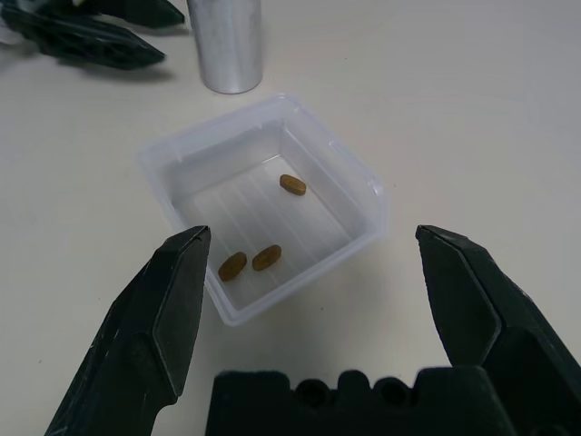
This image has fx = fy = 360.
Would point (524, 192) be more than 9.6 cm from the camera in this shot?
yes
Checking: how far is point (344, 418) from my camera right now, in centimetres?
6
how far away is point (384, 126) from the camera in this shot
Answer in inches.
10
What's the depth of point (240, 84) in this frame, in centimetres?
26
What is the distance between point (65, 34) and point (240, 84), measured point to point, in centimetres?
13
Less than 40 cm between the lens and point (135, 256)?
yes
